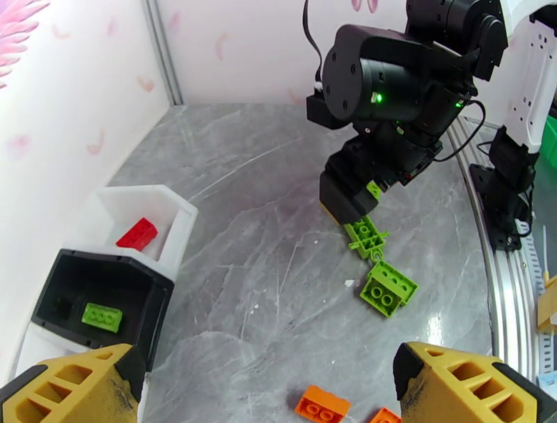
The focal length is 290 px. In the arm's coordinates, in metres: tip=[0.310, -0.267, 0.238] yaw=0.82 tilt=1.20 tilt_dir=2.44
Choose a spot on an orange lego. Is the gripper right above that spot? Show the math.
Orange lego: at (317, 405)
Where the gripper would land: (297, 405)
Error right in the picture ≈ 0.020 m
Error up in the picture ≈ -0.003 m
Picture right, in the arm's axes = (cos(yaw), sin(yaw)) = (cos(0.82), sin(0.82)) = (0.682, 0.731)
Picture up, in the arm's axes = (-sin(yaw), cos(yaw)) = (-0.731, 0.682)
Move = error right * picture right + error up * picture up = 0.020 * (0.682, 0.731) + (-0.003) * (-0.731, 0.682) = (0.016, 0.013) m
New position = tip + move = (0.310, -0.267) + (0.016, 0.013) = (0.326, -0.254) m
Length of the move = sqrt(0.016^2 + 0.013^2) = 0.021 m
Lined up (within 0.02 m)? 0.021 >= 0.02, so no
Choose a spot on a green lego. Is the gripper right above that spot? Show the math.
Green lego: at (99, 316)
Where the gripper would land: (297, 405)
Error right in the picture ≈ -0.261 m
Error up in the picture ≈ 0.095 m
Picture right, in the arm's axes = (cos(yaw), sin(yaw)) = (cos(0.82), sin(0.82)) = (0.682, 0.731)
Picture up, in the arm's axes = (-sin(yaw), cos(yaw)) = (-0.731, 0.682)
Move = error right * picture right + error up * picture up = -0.261 * (0.682, 0.731) + 0.095 * (-0.731, 0.682) = (-0.247, -0.126) m
New position = tip + move = (0.310, -0.267) + (-0.247, -0.126) = (0.063, -0.393) m
Length of the move = sqrt((-0.247)^2 + (-0.126)^2) = 0.277 m
Lined up (within 0.02 m)? 0.277 >= 0.02, so no
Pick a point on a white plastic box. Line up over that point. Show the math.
White plastic box: at (113, 209)
Where the gripper would land: (297, 405)
Error right in the picture ≈ -0.286 m
Error up in the picture ≈ 0.273 m
Picture right, in the arm's axes = (cos(yaw), sin(yaw)) = (cos(0.82), sin(0.82)) = (0.682, 0.731)
Picture up, in the arm's axes = (-sin(yaw), cos(yaw)) = (-0.731, 0.682)
Move = error right * picture right + error up * picture up = -0.286 * (0.682, 0.731) + 0.273 * (-0.731, 0.682) = (-0.395, -0.023) m
New position = tip + move = (0.310, -0.267) + (-0.395, -0.023) = (-0.085, -0.290) m
Length of the move = sqrt((-0.395)^2 + (-0.023)^2) = 0.396 m
Lined up to begin with (within 0.02 m)? 0.396 >= 0.02, so no
